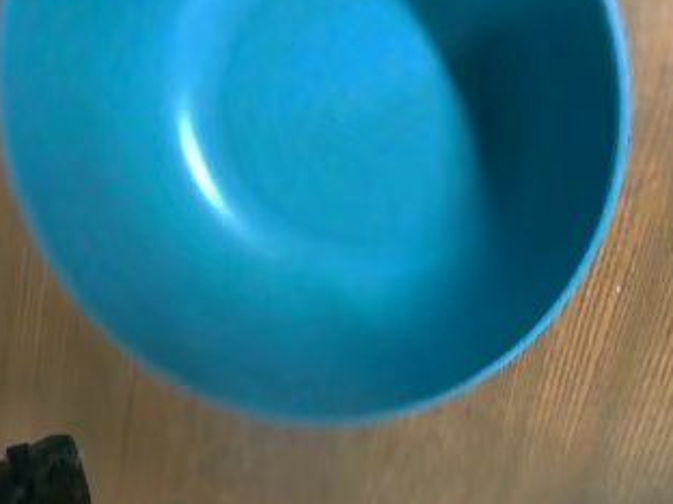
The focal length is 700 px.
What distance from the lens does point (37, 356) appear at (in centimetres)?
30.7

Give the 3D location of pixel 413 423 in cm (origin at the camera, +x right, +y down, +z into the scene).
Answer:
(3.0, 6.4, 26.5)

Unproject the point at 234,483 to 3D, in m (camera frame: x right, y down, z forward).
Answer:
(-0.040, 0.094, 0.296)

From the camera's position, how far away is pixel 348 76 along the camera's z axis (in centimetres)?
23.2

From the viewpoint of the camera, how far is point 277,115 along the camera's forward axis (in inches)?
9.56

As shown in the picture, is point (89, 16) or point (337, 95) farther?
point (337, 95)

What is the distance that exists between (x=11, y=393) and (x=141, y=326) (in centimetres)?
12.9

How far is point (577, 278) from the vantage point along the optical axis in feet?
0.568

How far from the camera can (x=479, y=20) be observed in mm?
212

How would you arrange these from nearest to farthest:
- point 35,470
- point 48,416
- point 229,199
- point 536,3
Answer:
1. point 35,470
2. point 536,3
3. point 229,199
4. point 48,416

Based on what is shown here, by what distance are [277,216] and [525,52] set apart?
103 millimetres

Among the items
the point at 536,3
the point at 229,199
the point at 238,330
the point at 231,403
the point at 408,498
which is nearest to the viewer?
the point at 536,3

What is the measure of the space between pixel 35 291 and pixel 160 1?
5.39 inches

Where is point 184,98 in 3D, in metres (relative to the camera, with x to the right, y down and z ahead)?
(-0.051, -0.053, 0.245)

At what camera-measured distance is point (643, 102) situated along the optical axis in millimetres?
211

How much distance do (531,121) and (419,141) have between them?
0.132 ft

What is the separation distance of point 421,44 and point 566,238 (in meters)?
0.082

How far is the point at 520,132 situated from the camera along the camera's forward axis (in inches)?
8.32

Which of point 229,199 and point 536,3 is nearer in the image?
point 536,3

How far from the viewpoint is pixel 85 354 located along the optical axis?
0.300 meters

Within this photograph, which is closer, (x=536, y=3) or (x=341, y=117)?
(x=536, y=3)

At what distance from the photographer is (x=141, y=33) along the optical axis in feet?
0.744

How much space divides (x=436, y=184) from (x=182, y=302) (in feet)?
0.298
